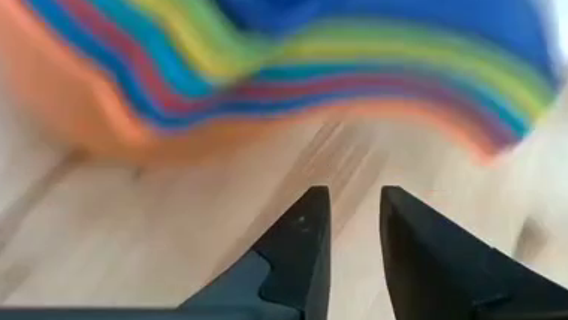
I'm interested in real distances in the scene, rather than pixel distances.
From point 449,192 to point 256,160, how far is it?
8.1cm

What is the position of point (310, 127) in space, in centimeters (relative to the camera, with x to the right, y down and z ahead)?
(0.9, -1.1, 15.8)

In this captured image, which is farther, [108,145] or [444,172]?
[444,172]

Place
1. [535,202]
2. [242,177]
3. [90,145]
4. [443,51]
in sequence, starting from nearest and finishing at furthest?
[443,51], [90,145], [242,177], [535,202]

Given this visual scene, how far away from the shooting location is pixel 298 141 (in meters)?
0.154

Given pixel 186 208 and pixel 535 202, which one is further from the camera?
pixel 535 202

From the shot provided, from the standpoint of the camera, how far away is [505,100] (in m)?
0.117

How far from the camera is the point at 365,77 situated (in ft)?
0.312

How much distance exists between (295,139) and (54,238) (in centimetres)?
7.3

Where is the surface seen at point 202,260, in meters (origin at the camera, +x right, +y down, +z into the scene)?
(-0.021, 0.026, 0.130)

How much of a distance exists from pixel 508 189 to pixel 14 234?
178mm

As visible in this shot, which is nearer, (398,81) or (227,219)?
(398,81)

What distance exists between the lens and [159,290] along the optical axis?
0.122 metres

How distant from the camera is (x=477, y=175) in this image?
0.631 ft

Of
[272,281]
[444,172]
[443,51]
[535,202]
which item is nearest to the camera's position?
[272,281]

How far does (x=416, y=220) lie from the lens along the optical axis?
0.275 ft

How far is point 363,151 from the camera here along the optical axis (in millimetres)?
166

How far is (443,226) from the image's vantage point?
0.082 metres

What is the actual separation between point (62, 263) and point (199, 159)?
42mm

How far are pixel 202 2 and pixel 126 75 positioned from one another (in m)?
0.019

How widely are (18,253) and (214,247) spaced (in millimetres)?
45

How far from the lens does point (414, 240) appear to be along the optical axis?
78 mm

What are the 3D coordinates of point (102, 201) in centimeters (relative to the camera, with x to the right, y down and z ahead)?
(-4.4, 1.0, 12.2)
